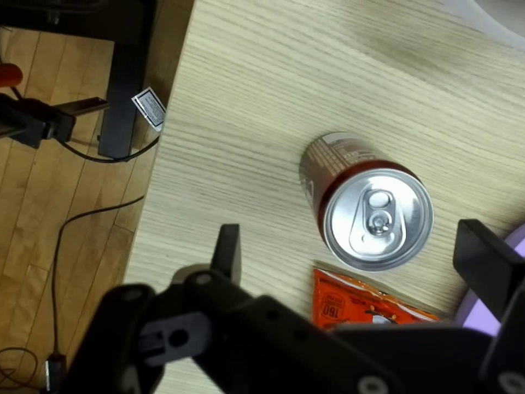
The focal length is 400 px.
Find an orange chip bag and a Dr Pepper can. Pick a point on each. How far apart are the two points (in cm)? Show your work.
Orange chip bag: pixel (348, 301), depth ≈ 30.0 cm
Dr Pepper can: pixel (370, 201), depth ≈ 19.1 cm
Difference across the image ≈ 7.8 cm
Depth difference = 30.0 - 19.1 = 10.9 cm
Straight-line distance = sqrt(difference across the image^2 + depth difference^2) = sqrt(7.8^2 + 10.9^2) = 13.4 cm
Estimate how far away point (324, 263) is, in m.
0.316
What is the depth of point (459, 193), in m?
0.302
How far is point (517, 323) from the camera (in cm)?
8.4
